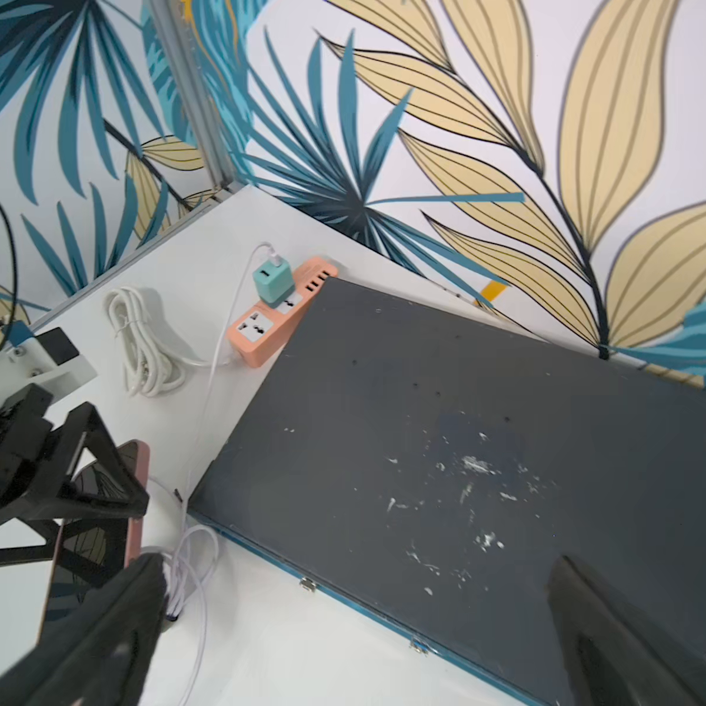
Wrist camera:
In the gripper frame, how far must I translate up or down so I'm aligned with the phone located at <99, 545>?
It's 13.6 centimeters down.
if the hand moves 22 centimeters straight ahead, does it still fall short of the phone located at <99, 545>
No.
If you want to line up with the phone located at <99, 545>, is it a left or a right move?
Confirmed: left.
